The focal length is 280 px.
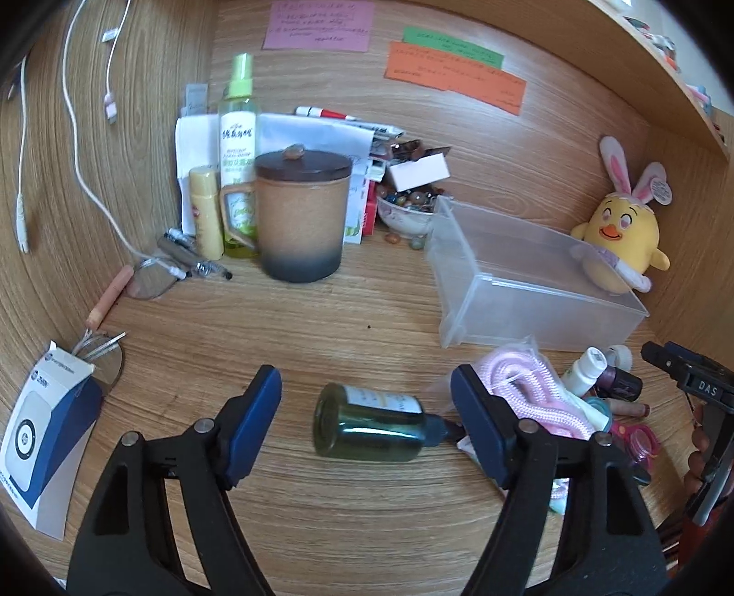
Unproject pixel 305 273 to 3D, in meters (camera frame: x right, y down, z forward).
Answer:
(-0.058, -0.022, 0.262)

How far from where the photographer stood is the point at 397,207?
12.85 inches

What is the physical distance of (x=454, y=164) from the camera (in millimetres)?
382

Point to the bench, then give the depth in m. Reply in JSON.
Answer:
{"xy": [321, 321], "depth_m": 0.239}

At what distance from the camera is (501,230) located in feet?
1.067

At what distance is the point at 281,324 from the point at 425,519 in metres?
0.183

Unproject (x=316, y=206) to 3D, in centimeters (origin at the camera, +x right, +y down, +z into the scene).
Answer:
(-4.2, -7.4, 22.2)

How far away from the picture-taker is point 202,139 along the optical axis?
22.1cm

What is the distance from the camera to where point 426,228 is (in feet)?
1.128

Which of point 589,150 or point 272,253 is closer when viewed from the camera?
point 272,253

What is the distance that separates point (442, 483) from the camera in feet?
0.469

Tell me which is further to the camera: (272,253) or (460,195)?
(460,195)

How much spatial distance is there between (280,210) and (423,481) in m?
0.225

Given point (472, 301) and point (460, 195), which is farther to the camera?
point (460, 195)

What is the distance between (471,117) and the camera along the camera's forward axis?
1.096 ft

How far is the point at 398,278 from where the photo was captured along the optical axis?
12.00 inches

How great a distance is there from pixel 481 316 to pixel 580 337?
13.4 centimetres

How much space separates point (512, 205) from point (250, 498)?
0.511m

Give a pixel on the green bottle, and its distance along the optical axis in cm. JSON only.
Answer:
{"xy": [374, 424], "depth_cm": 12.6}
